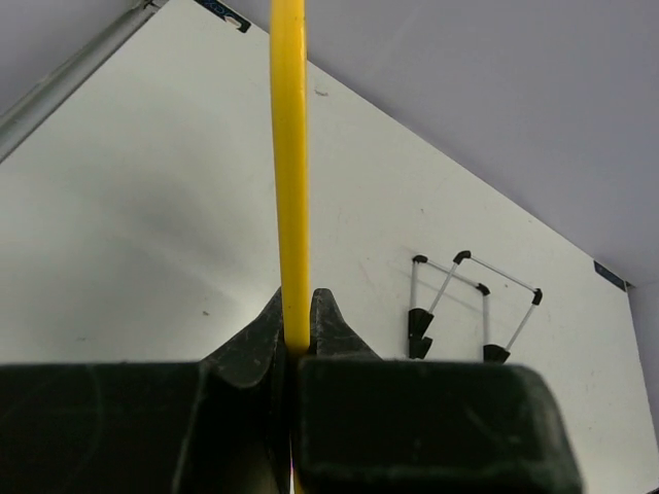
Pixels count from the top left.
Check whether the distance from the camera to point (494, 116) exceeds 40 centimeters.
Yes.
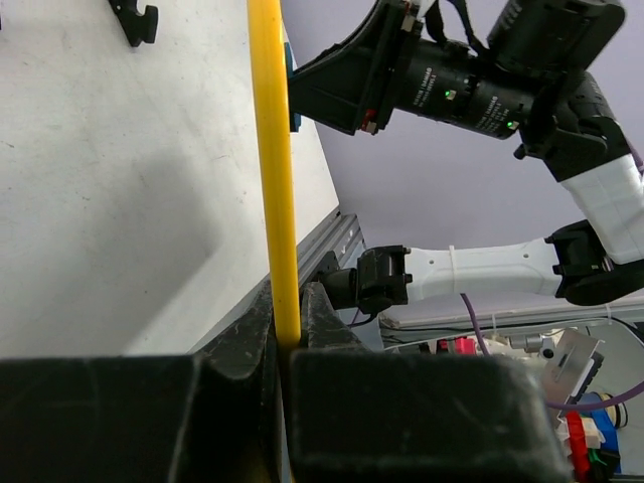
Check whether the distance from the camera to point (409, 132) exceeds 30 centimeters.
Yes.
